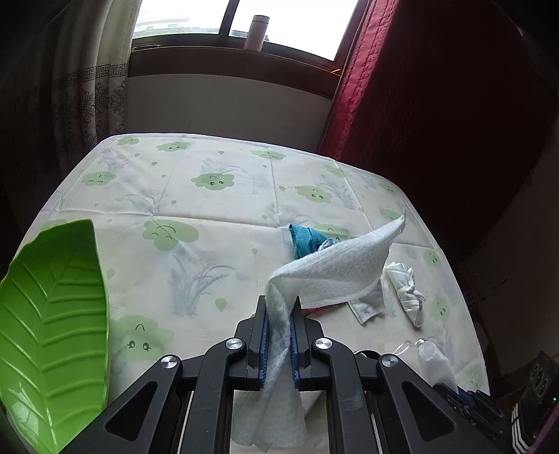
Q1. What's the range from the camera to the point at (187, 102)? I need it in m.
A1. 0.607

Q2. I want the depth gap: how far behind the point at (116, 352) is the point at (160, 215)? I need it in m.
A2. 0.107

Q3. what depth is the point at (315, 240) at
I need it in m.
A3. 0.230

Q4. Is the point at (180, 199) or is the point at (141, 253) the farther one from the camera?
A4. point at (180, 199)

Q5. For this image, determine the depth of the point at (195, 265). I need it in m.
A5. 0.212

